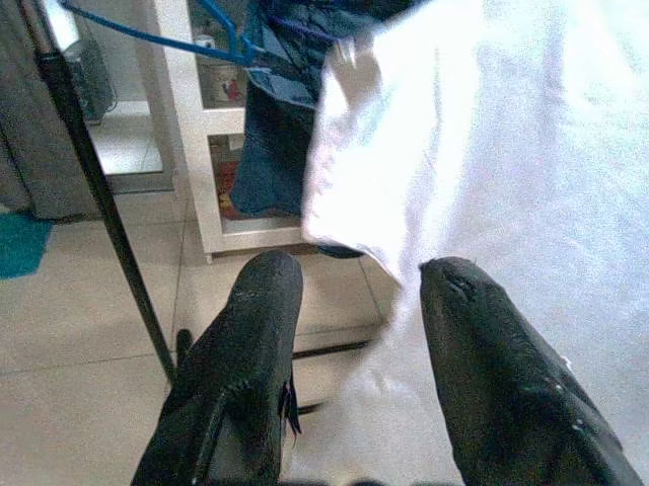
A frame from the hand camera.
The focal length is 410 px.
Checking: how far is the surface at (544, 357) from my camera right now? ~2.5 inches
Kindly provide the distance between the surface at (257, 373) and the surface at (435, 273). ~1.7 inches
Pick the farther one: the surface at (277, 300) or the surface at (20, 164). The surface at (20, 164)
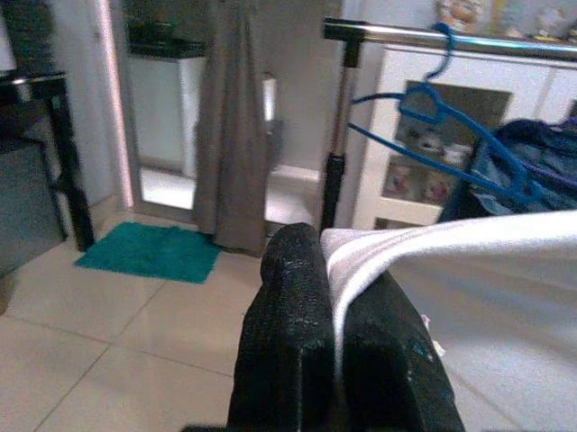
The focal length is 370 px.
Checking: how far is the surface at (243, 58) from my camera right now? ~46.9 inches
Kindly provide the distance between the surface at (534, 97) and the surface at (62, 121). ~49.8 inches
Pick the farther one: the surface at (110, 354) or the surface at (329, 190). The surface at (110, 354)
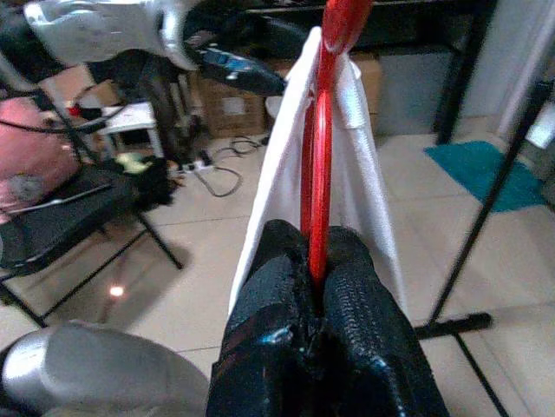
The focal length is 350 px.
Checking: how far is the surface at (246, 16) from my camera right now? ~10.1 inches
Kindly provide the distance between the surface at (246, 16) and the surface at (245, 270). ~9.4 inches
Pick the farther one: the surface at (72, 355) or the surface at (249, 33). The surface at (72, 355)
